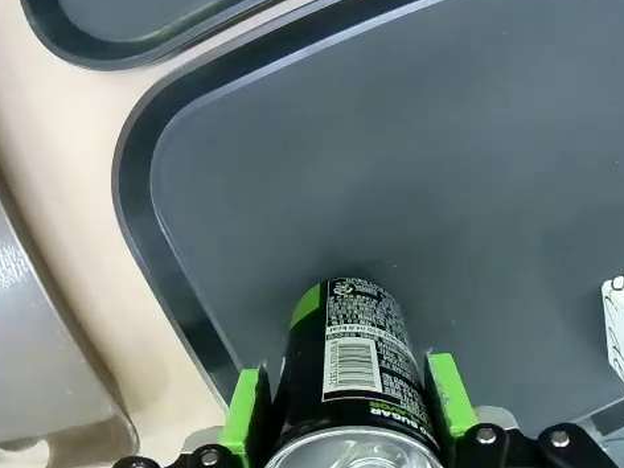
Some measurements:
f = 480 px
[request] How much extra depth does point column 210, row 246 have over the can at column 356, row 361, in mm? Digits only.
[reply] 88
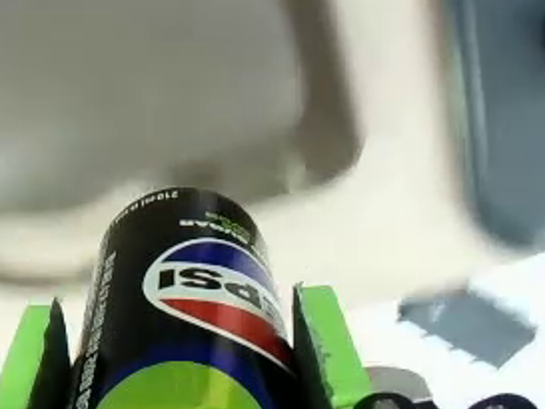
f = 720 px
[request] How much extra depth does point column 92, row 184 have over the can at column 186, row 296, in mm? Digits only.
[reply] 201
